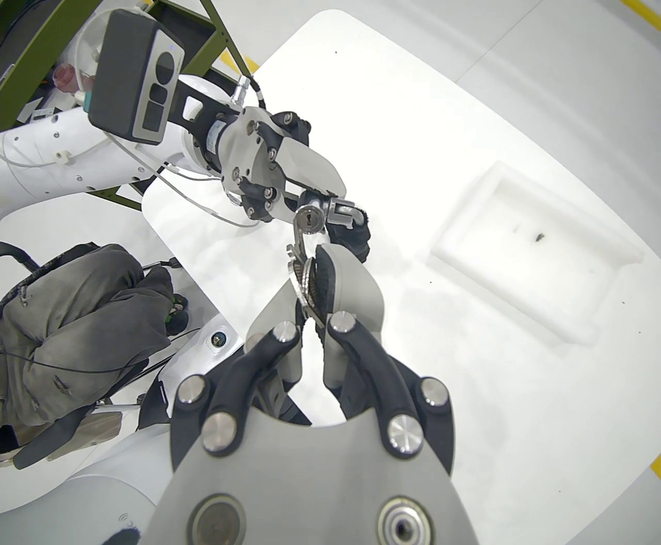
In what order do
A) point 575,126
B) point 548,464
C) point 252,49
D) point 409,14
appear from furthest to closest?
point 252,49, point 409,14, point 575,126, point 548,464

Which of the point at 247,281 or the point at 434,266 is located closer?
the point at 434,266

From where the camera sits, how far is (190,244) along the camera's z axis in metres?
0.488

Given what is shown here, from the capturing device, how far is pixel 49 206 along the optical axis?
4.655 feet

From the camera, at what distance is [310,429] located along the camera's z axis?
2.40 inches

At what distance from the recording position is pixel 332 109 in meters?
0.459

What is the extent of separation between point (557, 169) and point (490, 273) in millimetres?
219

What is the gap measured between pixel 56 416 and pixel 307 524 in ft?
3.064

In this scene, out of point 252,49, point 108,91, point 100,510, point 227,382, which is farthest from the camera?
point 252,49

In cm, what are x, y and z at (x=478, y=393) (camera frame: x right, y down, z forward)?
(25.3, 20.5, 37.2)

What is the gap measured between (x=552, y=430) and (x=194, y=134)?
622mm

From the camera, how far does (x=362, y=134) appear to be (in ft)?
1.455

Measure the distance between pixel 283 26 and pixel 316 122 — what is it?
1210mm

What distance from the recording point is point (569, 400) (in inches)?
13.52

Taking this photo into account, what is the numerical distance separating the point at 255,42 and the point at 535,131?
4.561ft

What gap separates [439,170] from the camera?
16.25 inches

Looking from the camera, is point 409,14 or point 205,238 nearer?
point 205,238

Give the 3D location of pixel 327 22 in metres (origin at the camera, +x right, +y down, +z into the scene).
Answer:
(0.019, -0.503, 0.482)

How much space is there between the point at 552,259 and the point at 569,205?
0.277ft

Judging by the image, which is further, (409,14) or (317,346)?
(409,14)

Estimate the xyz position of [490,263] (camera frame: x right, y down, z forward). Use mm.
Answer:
(268, 0, 372)

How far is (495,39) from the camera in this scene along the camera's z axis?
99.8 cm

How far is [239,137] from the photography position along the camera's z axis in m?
0.200
